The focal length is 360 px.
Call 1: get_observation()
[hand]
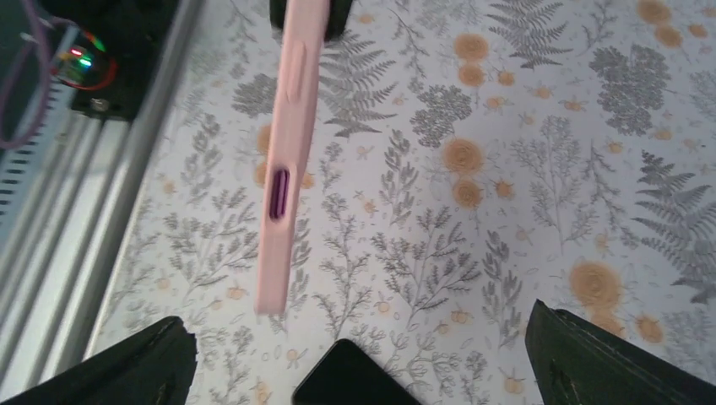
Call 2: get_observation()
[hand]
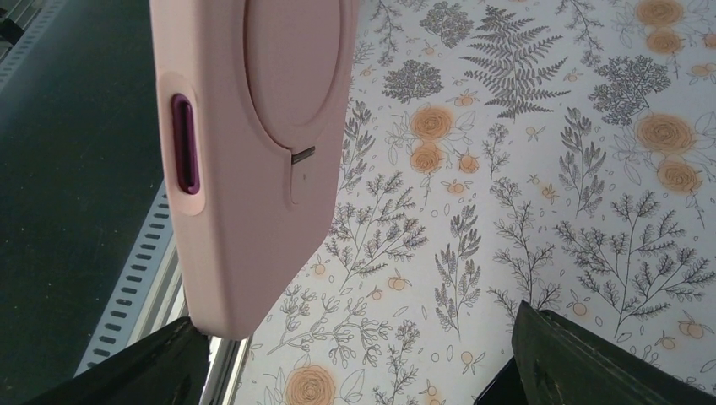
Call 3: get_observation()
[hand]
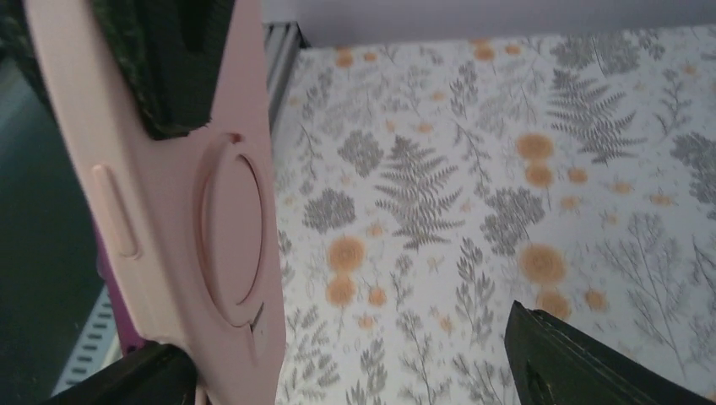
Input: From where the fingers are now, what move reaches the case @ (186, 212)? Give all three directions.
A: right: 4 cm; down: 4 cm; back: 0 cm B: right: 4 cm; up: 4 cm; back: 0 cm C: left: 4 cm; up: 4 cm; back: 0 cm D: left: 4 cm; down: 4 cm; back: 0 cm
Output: C
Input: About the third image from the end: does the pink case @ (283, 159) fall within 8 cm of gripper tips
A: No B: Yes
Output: B
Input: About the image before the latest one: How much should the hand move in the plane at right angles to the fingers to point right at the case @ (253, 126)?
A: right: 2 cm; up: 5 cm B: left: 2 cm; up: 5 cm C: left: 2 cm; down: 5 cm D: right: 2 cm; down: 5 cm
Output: B
